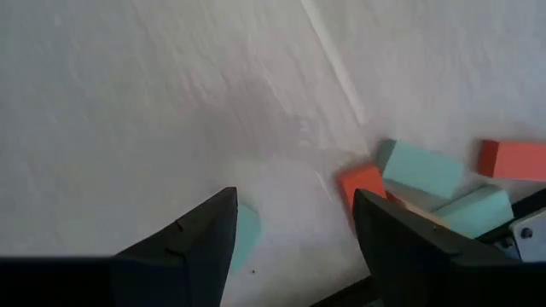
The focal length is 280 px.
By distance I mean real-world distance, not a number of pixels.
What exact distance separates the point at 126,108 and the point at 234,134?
81 millimetres

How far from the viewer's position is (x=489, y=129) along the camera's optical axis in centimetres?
22.8

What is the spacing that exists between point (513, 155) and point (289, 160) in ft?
0.58

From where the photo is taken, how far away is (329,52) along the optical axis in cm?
20.7

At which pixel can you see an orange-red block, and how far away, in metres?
(361,182), 0.212 metres

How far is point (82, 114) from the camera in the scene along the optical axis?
20.3 cm

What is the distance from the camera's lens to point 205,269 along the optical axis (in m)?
0.07

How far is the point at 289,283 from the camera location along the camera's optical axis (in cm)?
24.3

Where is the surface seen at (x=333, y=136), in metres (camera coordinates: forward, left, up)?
(0.220, -0.048, 0.013)

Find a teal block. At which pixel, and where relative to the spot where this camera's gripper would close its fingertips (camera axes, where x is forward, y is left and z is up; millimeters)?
[247, 234], offset (116, 30, -48)

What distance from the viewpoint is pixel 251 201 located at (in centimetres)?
22.5

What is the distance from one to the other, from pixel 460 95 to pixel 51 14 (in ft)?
1.01

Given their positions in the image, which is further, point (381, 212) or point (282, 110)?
point (282, 110)

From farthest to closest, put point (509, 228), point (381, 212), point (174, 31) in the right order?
point (509, 228) → point (174, 31) → point (381, 212)

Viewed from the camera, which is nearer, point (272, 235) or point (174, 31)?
point (174, 31)

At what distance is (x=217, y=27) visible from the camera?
0.20 m

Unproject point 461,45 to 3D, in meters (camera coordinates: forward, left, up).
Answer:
(0.213, -0.147, 0.083)

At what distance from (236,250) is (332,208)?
0.09 metres

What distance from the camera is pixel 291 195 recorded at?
0.23 metres
